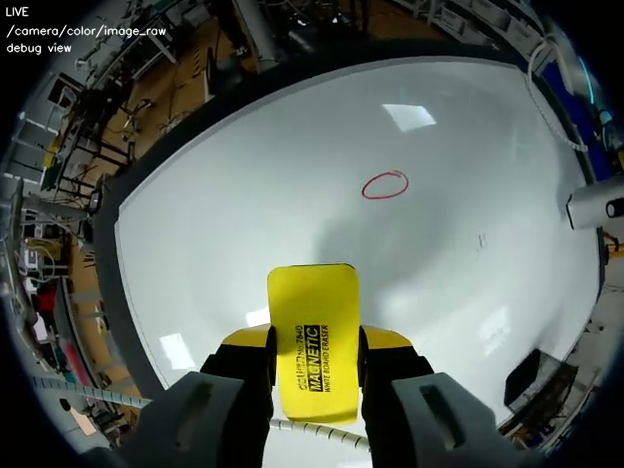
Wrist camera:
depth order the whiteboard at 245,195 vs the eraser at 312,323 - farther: The whiteboard
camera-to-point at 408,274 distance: 16.1 centimetres
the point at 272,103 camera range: 19.2 centimetres
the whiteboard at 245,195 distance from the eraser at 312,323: 14.0 centimetres
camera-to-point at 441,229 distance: 16.0 centimetres
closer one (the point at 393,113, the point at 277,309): The point at 277,309
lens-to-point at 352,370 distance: 8.8 centimetres
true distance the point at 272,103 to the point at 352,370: 25.2 centimetres
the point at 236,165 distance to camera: 19.0 centimetres
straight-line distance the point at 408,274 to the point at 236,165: 19.4 centimetres
